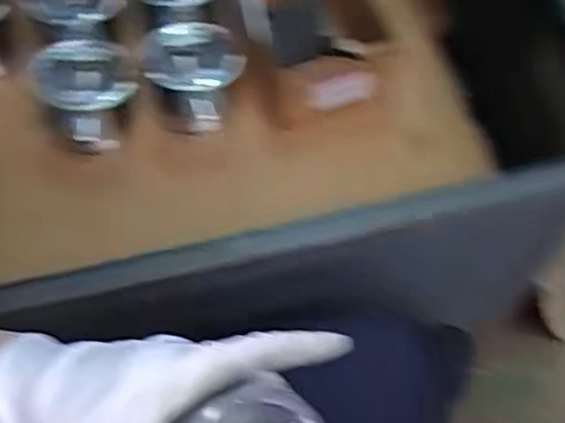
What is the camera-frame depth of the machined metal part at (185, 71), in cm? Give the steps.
Edges: (193, 21), (193, 135)
Actual size across the view ≈ 12.9 cm
Apparent size = 135 − 21 = 114 px
Focal length ≈ 710 px
Distance = focal length × actual size ÷ apparent size = 710 × 12.9 ÷ 114 = 80.3 cm
